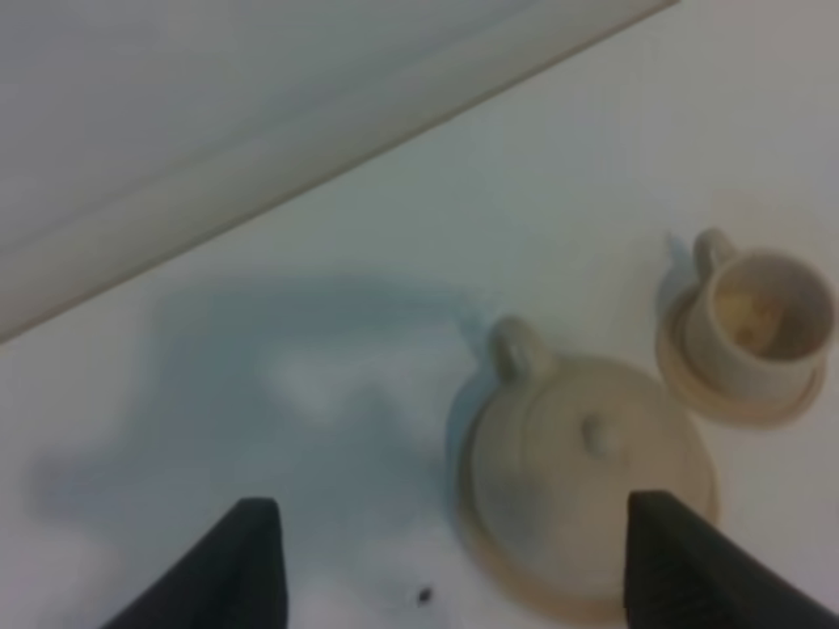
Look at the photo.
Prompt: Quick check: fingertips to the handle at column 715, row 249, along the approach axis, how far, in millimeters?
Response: 252 millimeters.

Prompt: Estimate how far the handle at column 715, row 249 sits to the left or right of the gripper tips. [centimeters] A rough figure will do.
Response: Right by 13 centimeters.

